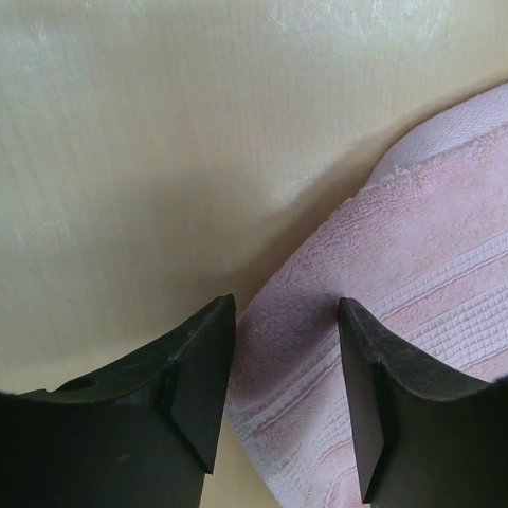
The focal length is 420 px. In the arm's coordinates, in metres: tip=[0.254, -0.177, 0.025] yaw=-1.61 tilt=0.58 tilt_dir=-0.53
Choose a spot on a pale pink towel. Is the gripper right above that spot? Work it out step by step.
Pale pink towel: at (486, 240)
Where the gripper would land: (286, 305)
Error right in the picture ≈ 0.083 m
Error up in the picture ≈ 0.015 m
Picture right, in the arm's axes = (cos(yaw), sin(yaw)) = (cos(-1.61), sin(-1.61)) = (-0.039, -0.999)
Picture up, in the arm's axes = (-sin(yaw), cos(yaw)) = (0.999, -0.039)
Move = error right × picture right + error up × picture up = 0.083 × (-0.039, -0.999) + 0.015 × (0.999, -0.039) = (0.012, -0.084) m
Target = tip + move = (0.254, -0.177) + (0.012, -0.084) = (0.266, -0.261) m
Length of the move = √(0.012² + (-0.084)²) = 0.085 m
Lined up (within 0.02 m)? 0.085 ≥ 0.02, so no
